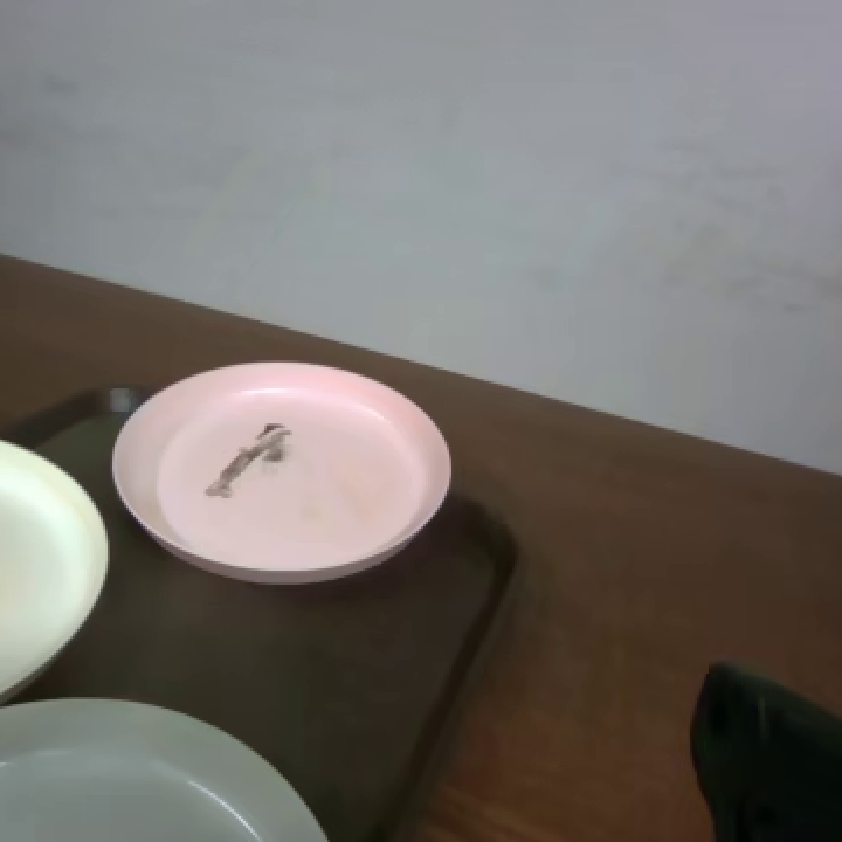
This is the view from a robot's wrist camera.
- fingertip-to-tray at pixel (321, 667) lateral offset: Left by 4 mm.
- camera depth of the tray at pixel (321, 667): 332 mm.
